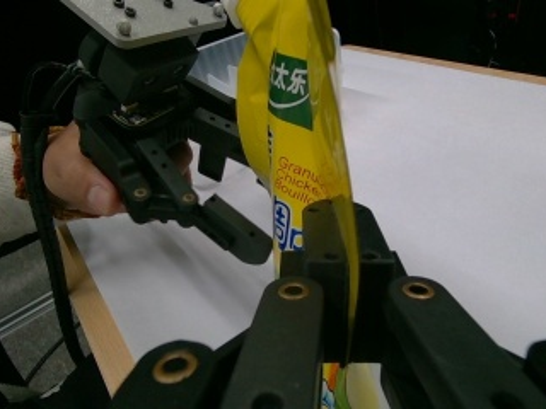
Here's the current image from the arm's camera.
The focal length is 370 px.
How far off is the spot at pixel (393, 213) from whoever took this picture? -> 29 cm
Hey, which is nearer the camera, the spot at pixel (396, 46) or the spot at pixel (325, 208)? -> the spot at pixel (325, 208)
The spot at pixel (104, 86) — depth? -> 20 cm
